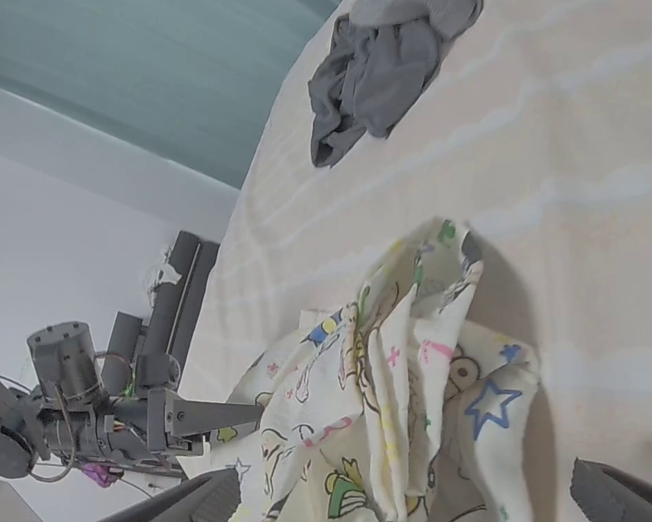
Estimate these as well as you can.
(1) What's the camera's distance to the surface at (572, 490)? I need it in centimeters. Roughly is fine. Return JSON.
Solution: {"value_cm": 7}
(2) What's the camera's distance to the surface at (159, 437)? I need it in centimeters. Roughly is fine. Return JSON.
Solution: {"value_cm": 24}
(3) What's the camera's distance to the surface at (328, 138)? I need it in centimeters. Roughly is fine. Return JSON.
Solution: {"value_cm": 43}
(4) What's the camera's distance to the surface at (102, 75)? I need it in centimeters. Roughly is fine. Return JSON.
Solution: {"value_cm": 185}
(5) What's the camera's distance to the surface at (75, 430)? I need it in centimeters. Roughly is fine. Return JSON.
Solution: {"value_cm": 26}
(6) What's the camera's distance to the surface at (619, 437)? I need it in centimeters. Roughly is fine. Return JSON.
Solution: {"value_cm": 8}
